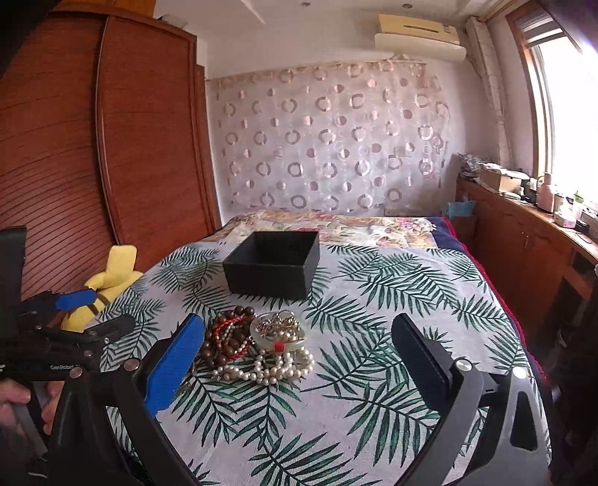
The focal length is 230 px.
Give the depth of the yellow plush toy at (x=107, y=280) relative to the camera. (Unit: cm) Roughly is fine. 53
From where this photo was taken, how far away is the spot at pixel (x=378, y=368)? (Unit: cm) Roughly is fine. 21
distance from camera to the spot at pixel (x=486, y=249)? (Unit: cm) Roughly is fine. 131
Which is closer to the camera if you compare the spot at pixel (x=297, y=444) and the spot at pixel (x=298, y=123)? spot at pixel (x=297, y=444)
